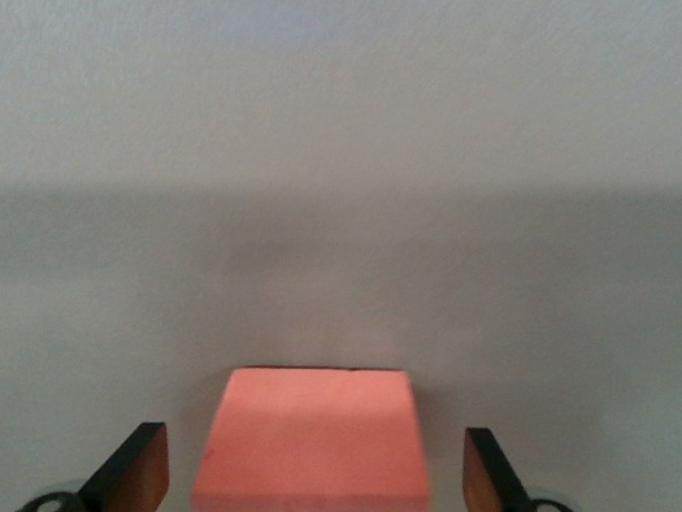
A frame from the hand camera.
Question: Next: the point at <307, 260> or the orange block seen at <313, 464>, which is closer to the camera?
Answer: the orange block seen at <313, 464>

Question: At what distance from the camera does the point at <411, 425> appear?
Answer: 15.9 cm

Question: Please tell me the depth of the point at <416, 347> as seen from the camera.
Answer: 18.5 cm

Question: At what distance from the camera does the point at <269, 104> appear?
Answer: 15.8 cm

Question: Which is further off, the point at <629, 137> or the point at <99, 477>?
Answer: the point at <629, 137>

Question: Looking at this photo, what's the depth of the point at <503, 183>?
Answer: 16.6 cm

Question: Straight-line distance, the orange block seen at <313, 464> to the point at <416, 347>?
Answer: 6.2 cm

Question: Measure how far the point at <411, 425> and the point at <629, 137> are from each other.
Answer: 11.7 cm

